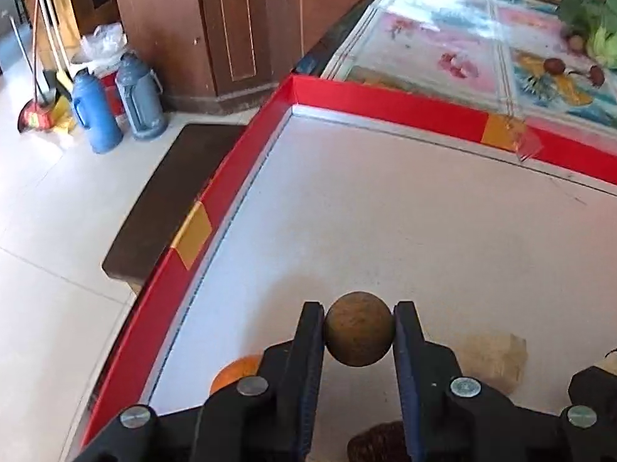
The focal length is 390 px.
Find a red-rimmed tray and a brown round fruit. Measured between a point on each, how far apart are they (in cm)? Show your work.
Red-rimmed tray: at (486, 117), depth: about 21.8 cm
Brown round fruit: at (359, 330), depth: about 11.0 cm
Difference across the image: about 12.2 cm
Depth difference = 21.8 - 11.0 = 10.8 cm
Straight-line distance = sqrt(difference across the image^2 + depth difference^2) = sqrt(12.2^2 + 10.8^2) = 16.3 cm
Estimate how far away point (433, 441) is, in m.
0.067
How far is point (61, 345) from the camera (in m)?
0.838
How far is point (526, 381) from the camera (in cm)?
14.1
